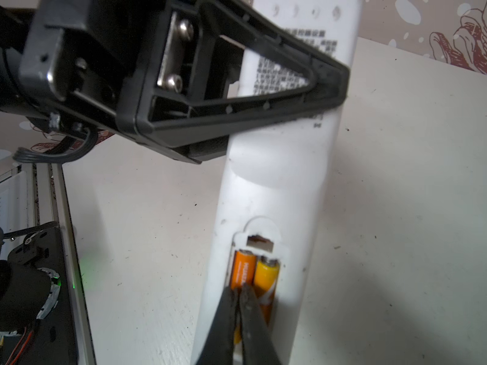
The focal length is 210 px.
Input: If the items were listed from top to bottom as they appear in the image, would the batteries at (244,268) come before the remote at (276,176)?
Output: No.
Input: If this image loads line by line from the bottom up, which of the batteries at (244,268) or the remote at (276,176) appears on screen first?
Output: The batteries.
